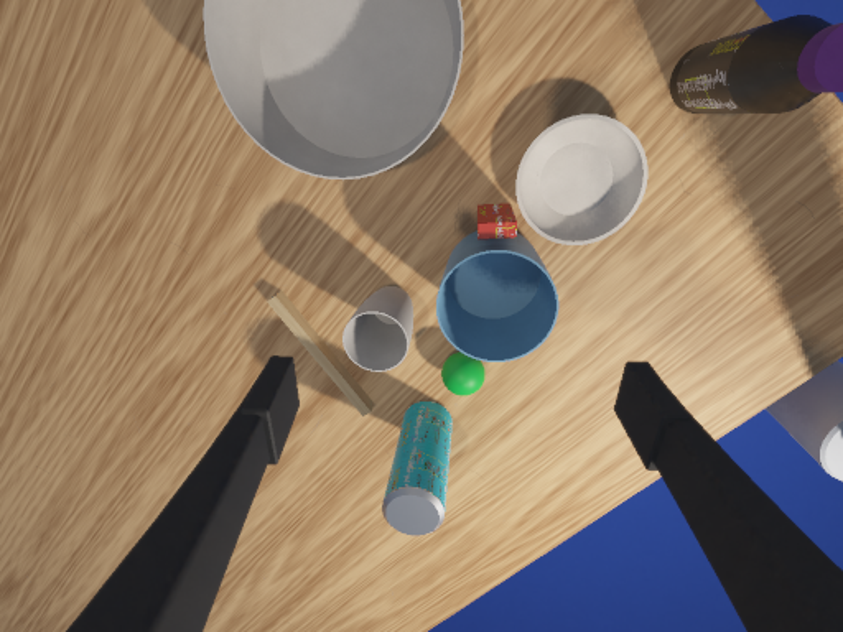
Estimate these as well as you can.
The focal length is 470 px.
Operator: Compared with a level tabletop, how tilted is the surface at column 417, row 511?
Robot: 0 degrees
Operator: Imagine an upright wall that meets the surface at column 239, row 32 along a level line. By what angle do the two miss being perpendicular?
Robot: 82 degrees
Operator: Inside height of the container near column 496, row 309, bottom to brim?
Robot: 79 mm
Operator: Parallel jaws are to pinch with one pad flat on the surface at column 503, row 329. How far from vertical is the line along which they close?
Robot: 88 degrees
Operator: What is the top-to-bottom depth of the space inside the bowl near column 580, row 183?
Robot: 19 mm
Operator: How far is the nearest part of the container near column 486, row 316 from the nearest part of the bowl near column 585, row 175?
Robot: 12 mm
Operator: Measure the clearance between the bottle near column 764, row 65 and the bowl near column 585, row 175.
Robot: 40 mm
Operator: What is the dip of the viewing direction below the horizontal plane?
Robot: 66 degrees
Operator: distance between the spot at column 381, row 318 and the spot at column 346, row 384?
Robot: 80 mm
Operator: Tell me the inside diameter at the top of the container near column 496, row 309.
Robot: 90 mm
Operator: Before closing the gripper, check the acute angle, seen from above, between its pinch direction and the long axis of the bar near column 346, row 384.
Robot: 54 degrees
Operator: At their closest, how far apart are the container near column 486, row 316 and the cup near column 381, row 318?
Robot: 29 mm
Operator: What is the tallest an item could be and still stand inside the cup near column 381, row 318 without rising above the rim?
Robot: 79 mm
